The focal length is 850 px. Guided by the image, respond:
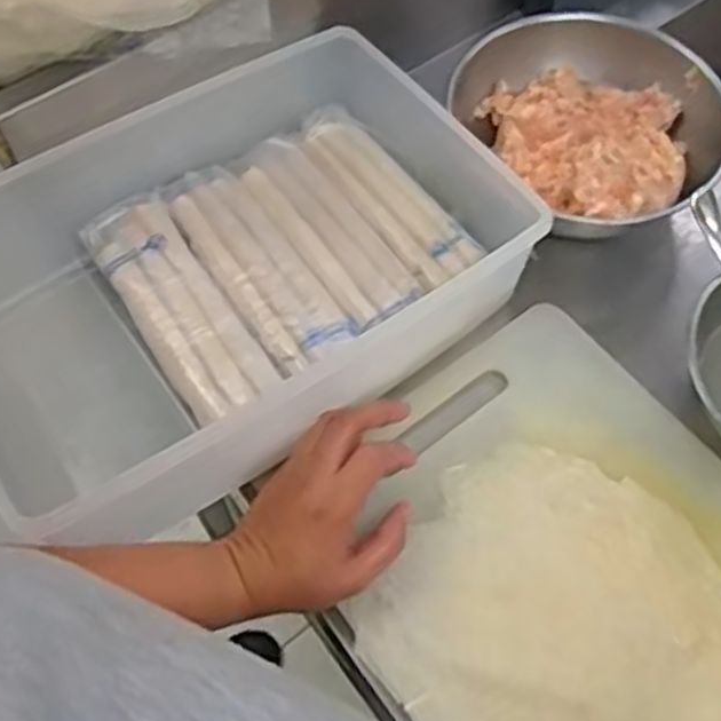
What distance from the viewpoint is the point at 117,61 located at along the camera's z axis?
564 mm

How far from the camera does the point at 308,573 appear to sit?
514mm

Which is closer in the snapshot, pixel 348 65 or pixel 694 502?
pixel 694 502

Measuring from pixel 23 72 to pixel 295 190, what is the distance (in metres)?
0.223

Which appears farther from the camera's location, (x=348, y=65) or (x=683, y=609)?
(x=348, y=65)

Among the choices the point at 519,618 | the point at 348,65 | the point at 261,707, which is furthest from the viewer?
the point at 348,65

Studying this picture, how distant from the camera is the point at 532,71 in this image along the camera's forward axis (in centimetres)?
72.9

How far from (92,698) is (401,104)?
1.832 ft

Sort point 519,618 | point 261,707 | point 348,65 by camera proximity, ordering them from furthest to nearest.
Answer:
point 348,65 → point 519,618 → point 261,707

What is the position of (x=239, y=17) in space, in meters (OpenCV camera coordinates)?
(-0.088, -0.250, 0.586)

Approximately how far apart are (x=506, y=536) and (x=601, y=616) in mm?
71

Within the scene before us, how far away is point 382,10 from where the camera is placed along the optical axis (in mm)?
748

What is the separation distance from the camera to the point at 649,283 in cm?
70.4

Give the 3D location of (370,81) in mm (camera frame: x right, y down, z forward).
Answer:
(8, -237, 687)

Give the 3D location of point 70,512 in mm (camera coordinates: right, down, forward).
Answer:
(-152, 76, 458)

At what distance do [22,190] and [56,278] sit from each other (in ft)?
0.290

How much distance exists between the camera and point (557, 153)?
665mm

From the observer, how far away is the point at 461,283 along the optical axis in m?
0.536

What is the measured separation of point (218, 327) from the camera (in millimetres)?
612

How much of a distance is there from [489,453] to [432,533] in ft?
0.224

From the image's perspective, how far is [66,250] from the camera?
2.133 feet

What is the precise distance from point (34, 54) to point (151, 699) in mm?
420

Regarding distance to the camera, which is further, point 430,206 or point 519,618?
point 430,206
